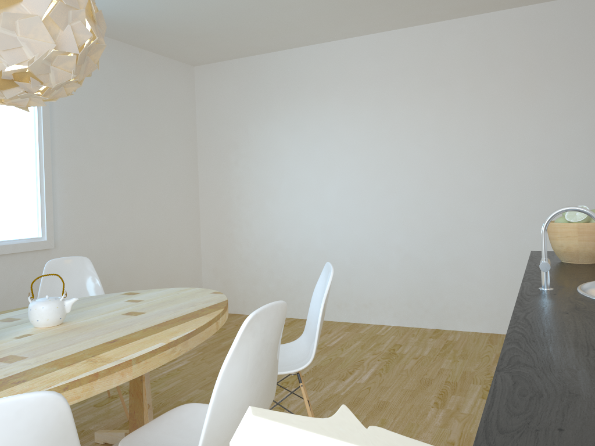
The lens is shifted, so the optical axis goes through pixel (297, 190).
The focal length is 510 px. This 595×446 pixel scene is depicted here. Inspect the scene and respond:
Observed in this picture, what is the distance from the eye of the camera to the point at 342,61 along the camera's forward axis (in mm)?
4912

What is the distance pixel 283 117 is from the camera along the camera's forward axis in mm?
5195

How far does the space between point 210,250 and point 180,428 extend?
3.93 metres

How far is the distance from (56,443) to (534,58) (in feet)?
14.1

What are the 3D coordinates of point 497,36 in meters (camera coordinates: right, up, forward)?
(1.67, 1.29, 4.30)

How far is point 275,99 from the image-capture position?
17.2 feet

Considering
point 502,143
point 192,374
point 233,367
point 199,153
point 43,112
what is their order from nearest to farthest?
point 233,367, point 192,374, point 43,112, point 502,143, point 199,153

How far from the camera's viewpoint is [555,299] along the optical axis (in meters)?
1.21

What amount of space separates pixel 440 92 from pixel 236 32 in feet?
6.19

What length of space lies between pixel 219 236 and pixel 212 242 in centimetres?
11

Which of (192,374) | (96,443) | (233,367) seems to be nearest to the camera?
(233,367)

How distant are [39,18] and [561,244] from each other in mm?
1886

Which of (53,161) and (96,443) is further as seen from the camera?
(53,161)

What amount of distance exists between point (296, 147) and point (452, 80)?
63.2 inches

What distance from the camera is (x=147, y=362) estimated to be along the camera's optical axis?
5.54ft

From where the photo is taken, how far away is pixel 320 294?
2.50 meters

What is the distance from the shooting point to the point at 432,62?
454 centimetres

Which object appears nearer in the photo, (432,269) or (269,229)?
(432,269)

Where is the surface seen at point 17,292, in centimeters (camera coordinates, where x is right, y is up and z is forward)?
(-202, -73, 370)

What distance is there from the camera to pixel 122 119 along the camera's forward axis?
15.4 feet

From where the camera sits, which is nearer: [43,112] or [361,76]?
[43,112]

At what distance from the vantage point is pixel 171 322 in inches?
82.2

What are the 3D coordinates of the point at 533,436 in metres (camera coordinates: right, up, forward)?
(0.25, -0.26, 0.55)
